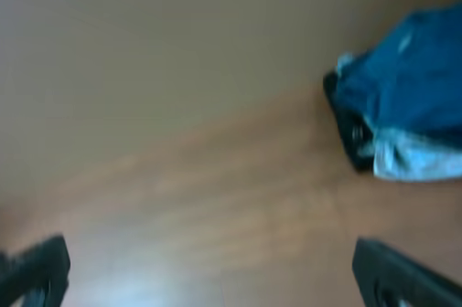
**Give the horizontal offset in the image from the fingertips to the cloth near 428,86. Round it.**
26 centimetres to the right

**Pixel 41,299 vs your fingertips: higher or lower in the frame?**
lower

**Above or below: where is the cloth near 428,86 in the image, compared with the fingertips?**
above

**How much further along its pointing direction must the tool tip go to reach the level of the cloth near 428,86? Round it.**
29 centimetres

